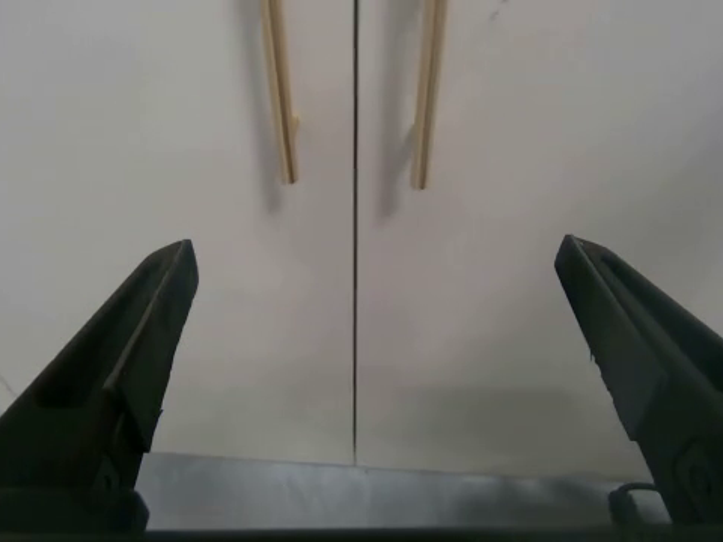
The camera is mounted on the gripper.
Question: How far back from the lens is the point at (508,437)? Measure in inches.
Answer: It's 21.9 in away.

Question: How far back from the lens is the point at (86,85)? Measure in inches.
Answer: It's 10.4 in away.

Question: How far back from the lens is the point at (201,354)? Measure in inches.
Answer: It's 17.6 in away.

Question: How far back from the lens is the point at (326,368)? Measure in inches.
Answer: It's 18.1 in away.

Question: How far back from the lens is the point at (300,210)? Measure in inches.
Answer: It's 12.9 in away.

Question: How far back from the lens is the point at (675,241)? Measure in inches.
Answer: It's 13.6 in away.

